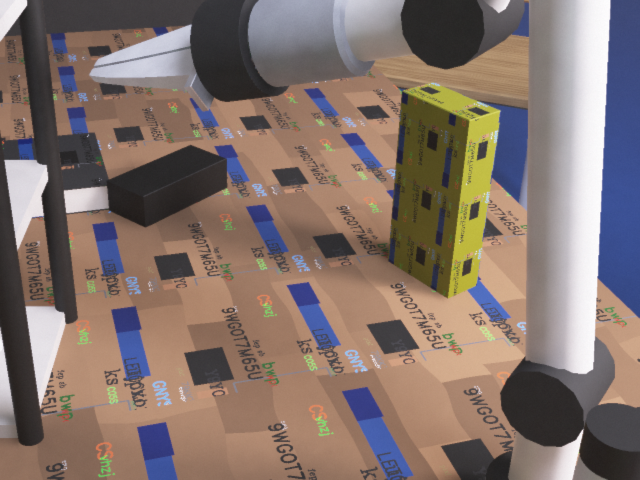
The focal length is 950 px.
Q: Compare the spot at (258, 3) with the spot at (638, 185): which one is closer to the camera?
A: The spot at (258, 3).
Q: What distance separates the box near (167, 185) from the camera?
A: 99 centimetres.
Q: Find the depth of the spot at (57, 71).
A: 138 centimetres.
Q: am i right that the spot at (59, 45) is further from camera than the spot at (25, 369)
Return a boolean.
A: True
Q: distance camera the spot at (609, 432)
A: 39 centimetres.
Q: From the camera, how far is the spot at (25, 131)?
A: 119 centimetres.
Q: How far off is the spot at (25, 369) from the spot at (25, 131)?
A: 60 centimetres.
